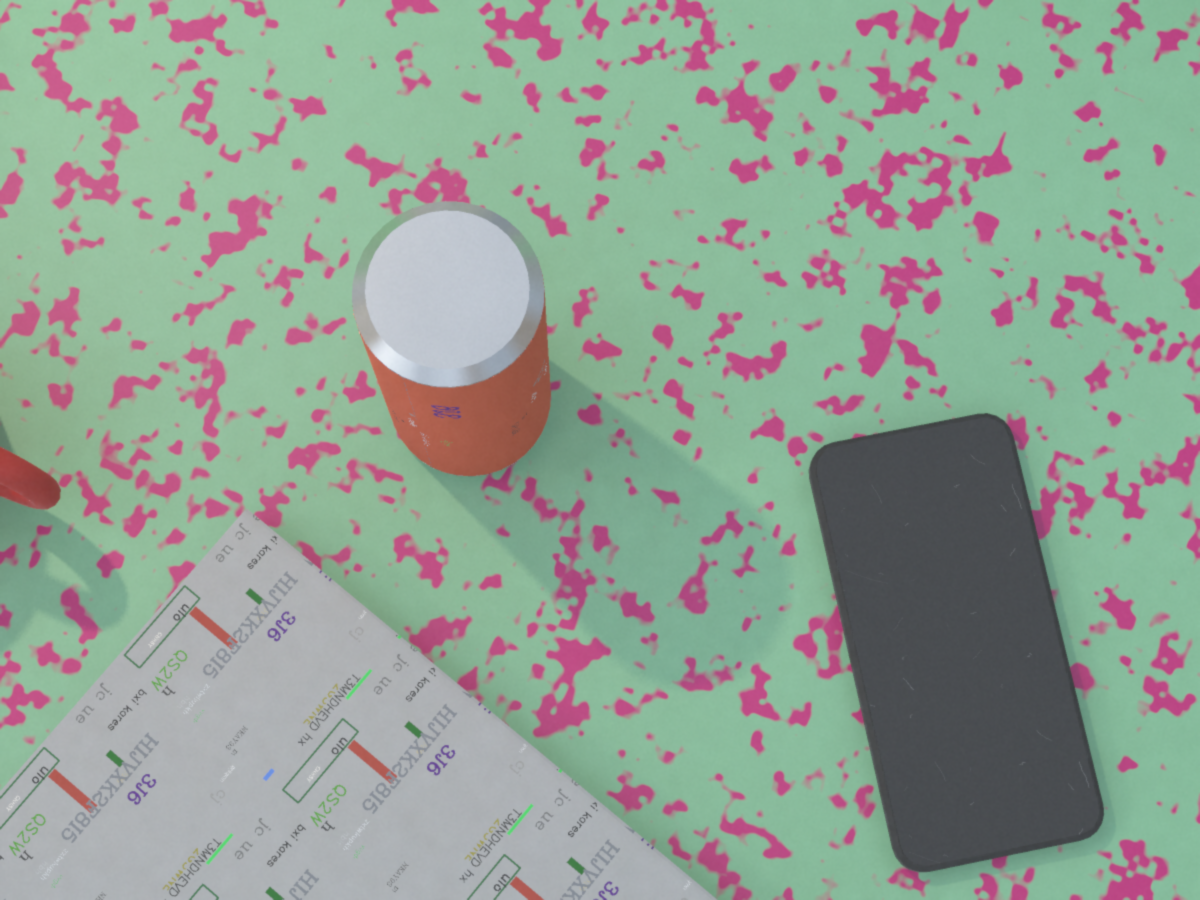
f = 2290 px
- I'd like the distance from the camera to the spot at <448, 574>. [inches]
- I'd estimate 29.3 inches.
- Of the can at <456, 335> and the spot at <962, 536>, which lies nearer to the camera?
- The can at <456, 335>, I think.
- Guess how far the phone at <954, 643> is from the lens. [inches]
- Around 28.9 inches.
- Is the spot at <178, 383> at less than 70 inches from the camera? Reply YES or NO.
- YES
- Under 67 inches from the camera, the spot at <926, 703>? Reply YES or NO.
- YES
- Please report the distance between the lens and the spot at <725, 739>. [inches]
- The spot at <725, 739> sits about 28.9 inches away.
